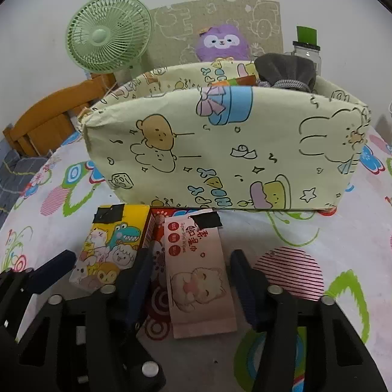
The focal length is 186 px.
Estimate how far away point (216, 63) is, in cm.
17.4
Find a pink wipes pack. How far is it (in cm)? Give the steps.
Pixel: (198, 271)
Endpoints: (166, 278), (226, 271)
Size in pixels = √((226 - 166)² + (278 - 271)²) = 60 px
Actual size ≈ 3.9 cm
Distance from the camera = focal length × actual size / size in pixels = 186 × 3.9 / 60 = 12.1 cm
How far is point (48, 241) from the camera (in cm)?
16.9
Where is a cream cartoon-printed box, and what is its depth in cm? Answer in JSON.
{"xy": [222, 150], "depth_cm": 10.4}
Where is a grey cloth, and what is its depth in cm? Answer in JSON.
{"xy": [285, 72], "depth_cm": 11.1}
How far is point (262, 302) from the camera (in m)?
0.07
